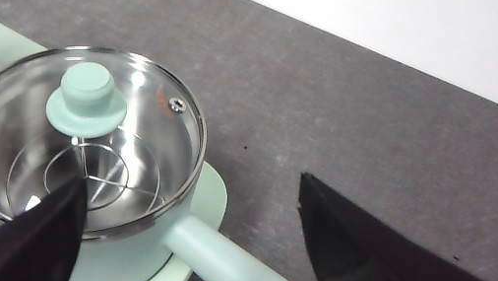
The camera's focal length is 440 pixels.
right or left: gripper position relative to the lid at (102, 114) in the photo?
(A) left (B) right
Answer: B
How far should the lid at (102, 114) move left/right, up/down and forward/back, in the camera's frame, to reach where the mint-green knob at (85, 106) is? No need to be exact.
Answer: left: 9 mm, then up: 5 mm, then back: 9 mm
